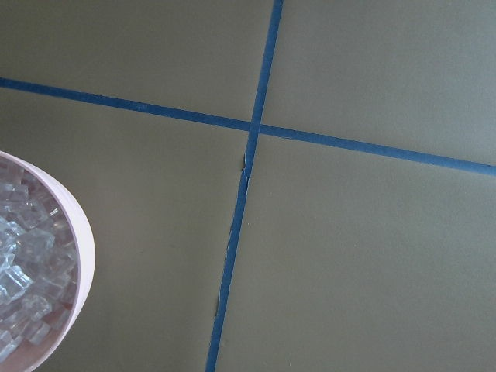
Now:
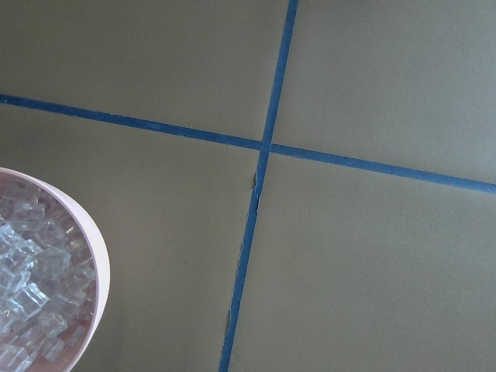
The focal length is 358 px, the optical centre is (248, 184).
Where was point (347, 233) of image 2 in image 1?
[338, 216]
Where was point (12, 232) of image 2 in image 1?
out of view
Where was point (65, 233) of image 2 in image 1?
[49, 215]
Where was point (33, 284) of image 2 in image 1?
[17, 267]
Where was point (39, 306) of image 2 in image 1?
[23, 288]
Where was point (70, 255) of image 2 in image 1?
[53, 237]
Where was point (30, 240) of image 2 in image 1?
[14, 222]
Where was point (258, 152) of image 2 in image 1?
[247, 133]
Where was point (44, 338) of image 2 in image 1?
[28, 321]
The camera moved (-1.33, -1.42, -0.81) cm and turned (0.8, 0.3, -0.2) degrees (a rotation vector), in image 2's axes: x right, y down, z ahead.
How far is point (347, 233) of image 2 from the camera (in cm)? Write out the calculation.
Match in image 1: (338, 216)
Lens distortion: small
With the camera's turn undone = (338, 216) rotated by (-0.8, -0.3, 0.2) degrees = (336, 221)
Parallax in y = 221 − 233 = -12 px
Pixels from centre = 221 − 184 = 37 px
Depth = (focal length × move down − pixels from centre × move ahead) ÷ parallax = (358 × (-1.42) − 37 × (-0.81)) ÷ (-12) = (-508.36 − (-29.97)) ÷ (-12) = -478.39 ÷ (-12) = 39.9 cm
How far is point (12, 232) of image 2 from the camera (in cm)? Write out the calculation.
Match in image 1: out of view, so can't triangulate
Depth ≈ 33.5 cm
